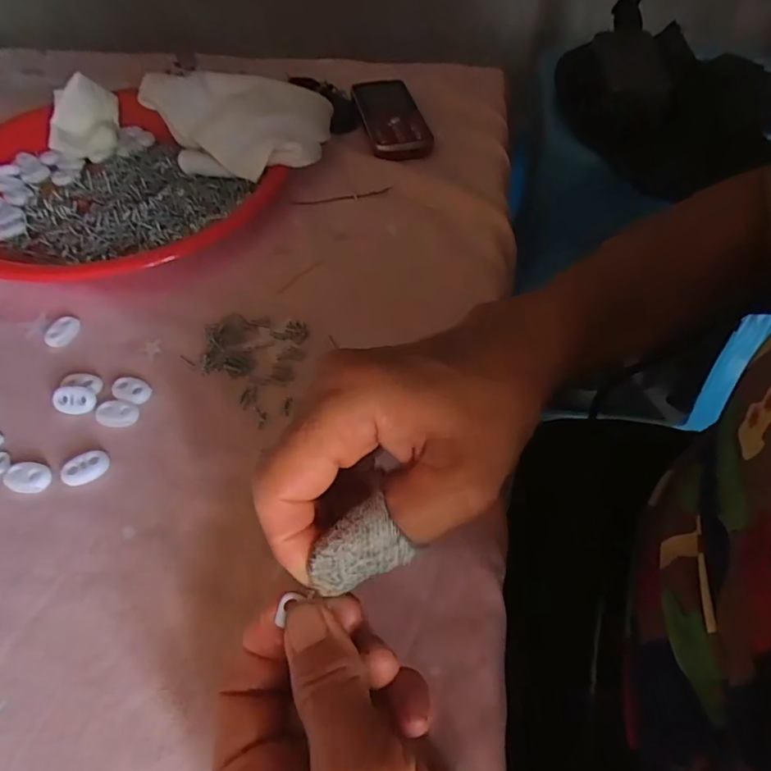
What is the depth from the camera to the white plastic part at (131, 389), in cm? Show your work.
Edge pixels: (112, 384), (151, 395)
True size parallel to the image plane ≈ 2.3 cm
Size in pixels = √((151 − 112)² + (395 − 384)²) = 41 px
Focal length ≈ 540 px
Distance = focal length × true size ÷ size in pixels = 540 × 2.3 ÷ 41 = 30.3 cm
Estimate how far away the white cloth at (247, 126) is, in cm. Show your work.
Edge pixels: (137, 98), (330, 124)
True size parallel to the image plane ≈ 14.9 cm
Size in pixels = √((330 − 137)² + (124 − 98)²) = 195 px
Distance = focal length × true size ÷ size in pixels = 540 × 14.9 ÷ 195 = 41.3 cm
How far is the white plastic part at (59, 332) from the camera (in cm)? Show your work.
Edge pixels: (45, 331), (79, 331)
True size parallel to the image plane ≈ 2.1 cm
Size in pixels = 79 − 45 = 34 px
Distance = focal length × true size ÷ size in pixels = 540 × 2.1 ÷ 34 = 33.4 cm
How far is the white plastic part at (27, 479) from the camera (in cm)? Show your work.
Edge pixels: (2, 477), (52, 477)
True size parallel to the image plane ≈ 2.5 cm
Size in pixels = 52 − 2 = 50 px
Distance = focal length × true size ÷ size in pixels = 540 × 2.5 ÷ 50 = 27.0 cm
